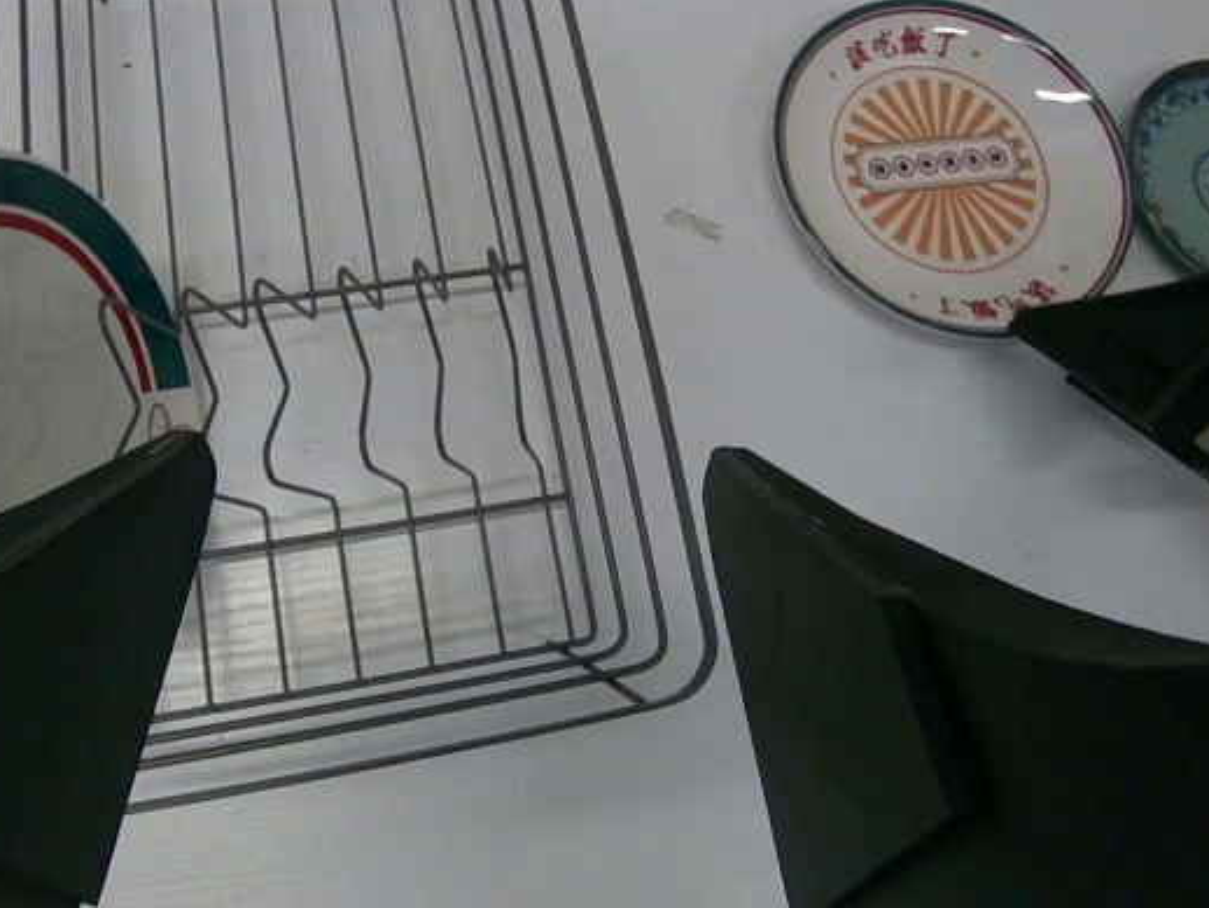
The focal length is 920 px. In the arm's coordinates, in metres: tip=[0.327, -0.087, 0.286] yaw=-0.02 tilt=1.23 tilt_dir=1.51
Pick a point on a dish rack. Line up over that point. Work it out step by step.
Dish rack: pixel (274, 19)
Where the gripper would land: (404, 598)
Gap right in the picture ≈ -0.082 m
Gap up in the picture ≈ 0.294 m
Picture right, in the arm's axes = (cos(yaw), sin(yaw)) = (cos(-0.02), sin(-0.02)) = (1.000, -0.020)
Picture up, in the arm's axes = (-sin(yaw), cos(yaw)) = (0.020, 1.000)
Move = gap right × picture right + gap up × picture up = -0.082 × (1.000, -0.020) + 0.294 × (0.020, 1.000) = (-0.076, 0.296) m
Goal = tip + move = (0.327, -0.087) + (-0.076, 0.296) = (0.251, 0.209) m
Distance to move = √((-0.076)² + 0.296²) = 0.306 m
Lined up to begin with (within 0.02 m)? 0.306 ≥ 0.02, so no
